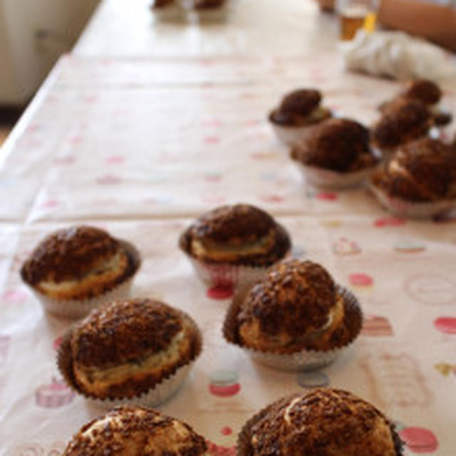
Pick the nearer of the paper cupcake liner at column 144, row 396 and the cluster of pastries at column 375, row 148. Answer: Of the two, the paper cupcake liner at column 144, row 396 and the cluster of pastries at column 375, row 148, the one nearest the camera is the paper cupcake liner.
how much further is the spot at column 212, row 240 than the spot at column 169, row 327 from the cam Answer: The camera's distance to the spot at column 212, row 240 is greater than its distance to the spot at column 169, row 327 by 3.0in.
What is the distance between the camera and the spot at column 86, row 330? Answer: By my estimate, the spot at column 86, row 330 is 19.6in from the camera.
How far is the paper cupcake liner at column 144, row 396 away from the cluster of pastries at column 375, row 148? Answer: Straight-line distance, the paper cupcake liner at column 144, row 396 to the cluster of pastries at column 375, row 148: 12.1in.
